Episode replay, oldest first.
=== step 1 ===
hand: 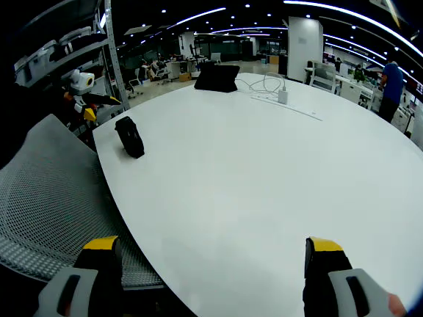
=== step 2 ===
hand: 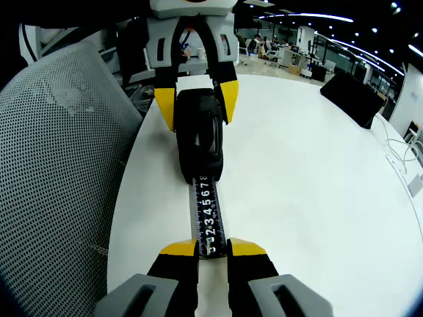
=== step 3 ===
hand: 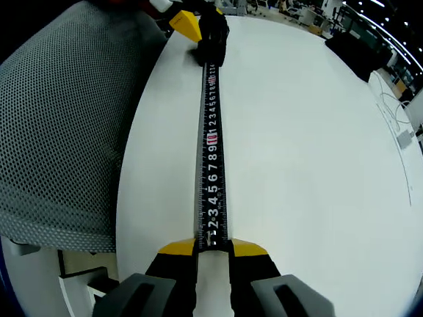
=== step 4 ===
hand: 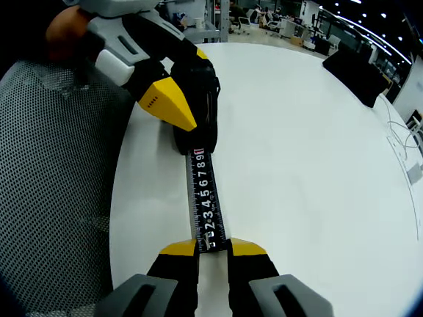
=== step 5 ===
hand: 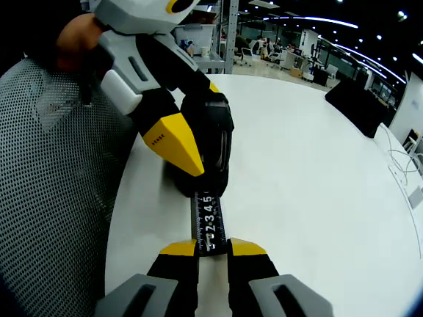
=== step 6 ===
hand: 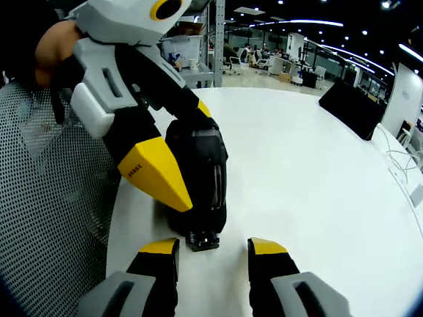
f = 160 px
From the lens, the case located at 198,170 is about 0.100 m away.
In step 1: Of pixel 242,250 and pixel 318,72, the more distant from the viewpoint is pixel 318,72.
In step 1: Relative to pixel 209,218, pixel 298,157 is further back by 0.083 m.
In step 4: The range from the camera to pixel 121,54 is 0.067 m.
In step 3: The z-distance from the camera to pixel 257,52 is 0.252 m.
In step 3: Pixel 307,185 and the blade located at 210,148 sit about 0.109 m from each other.
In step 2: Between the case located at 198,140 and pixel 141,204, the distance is 0.090 m.
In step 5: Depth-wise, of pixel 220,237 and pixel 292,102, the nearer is pixel 220,237.
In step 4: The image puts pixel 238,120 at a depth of 0.197 m.
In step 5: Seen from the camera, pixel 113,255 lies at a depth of 0.102 m.
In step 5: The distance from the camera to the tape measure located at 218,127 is 0.118 m.
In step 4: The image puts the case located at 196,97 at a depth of 0.127 m.
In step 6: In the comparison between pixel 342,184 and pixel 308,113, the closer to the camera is pixel 342,184.
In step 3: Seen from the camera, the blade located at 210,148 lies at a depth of 0.152 m.
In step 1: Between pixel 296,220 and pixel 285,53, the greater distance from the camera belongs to pixel 285,53.
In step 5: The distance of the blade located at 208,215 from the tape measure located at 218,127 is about 0.073 m.
